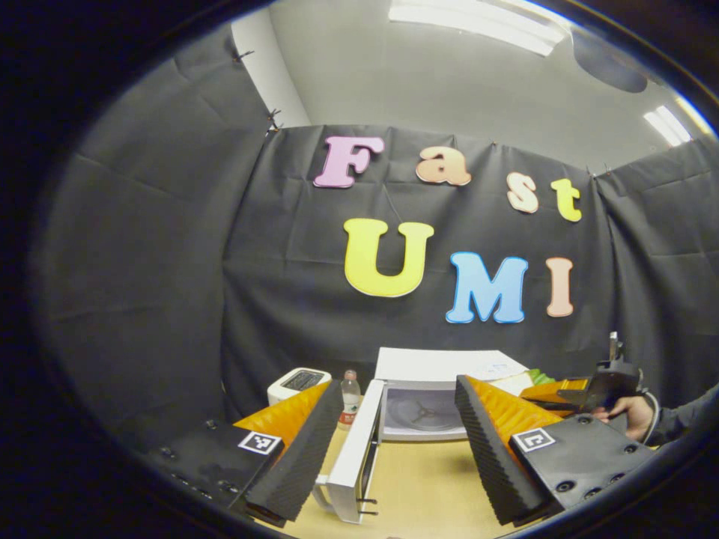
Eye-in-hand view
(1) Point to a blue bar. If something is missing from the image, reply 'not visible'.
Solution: not visible
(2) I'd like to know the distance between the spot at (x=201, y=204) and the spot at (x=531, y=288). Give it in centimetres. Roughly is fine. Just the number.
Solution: 142
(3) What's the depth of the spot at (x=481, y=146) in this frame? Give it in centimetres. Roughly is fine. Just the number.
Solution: 103
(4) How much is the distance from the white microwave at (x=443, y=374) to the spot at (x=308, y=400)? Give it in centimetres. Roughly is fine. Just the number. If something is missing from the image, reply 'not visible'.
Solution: 51
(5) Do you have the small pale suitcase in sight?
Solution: no
